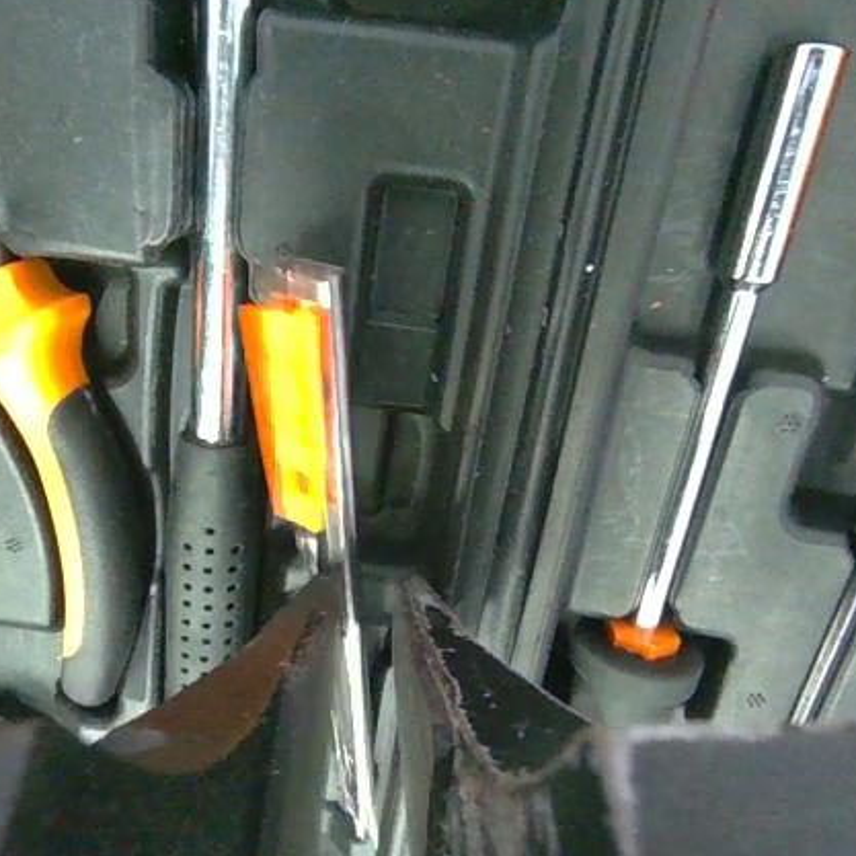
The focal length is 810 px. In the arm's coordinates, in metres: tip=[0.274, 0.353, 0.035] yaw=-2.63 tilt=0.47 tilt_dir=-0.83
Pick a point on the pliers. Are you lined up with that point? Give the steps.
Pliers: at (13, 325)
Going straight down, the gripper lands at: (365, 585)
Error right in the image ≈ -0.059 m
Error up in the image ≈ 0.049 m
Image right, in the arm's axes = (cos(yaw), sin(yaw)) = (cos(-2.63), sin(-2.63)) = (-0.872, -0.490)
Image up, in the arm's axes = (-sin(yaw), cos(yaw)) = (0.490, -0.872)
Move = error right × image right + error up × image up = -0.059 × (-0.872, -0.490) + 0.049 × (0.490, -0.872) = (0.075, -0.014) m
New position = tip + move = (0.274, 0.353) + (0.075, -0.014) = (0.349, 0.339) m
Distance to move = √(0.075² + (-0.014)²) = 0.076 m
Lined up (within 0.02 m)? 0.076 ≥ 0.02, so no
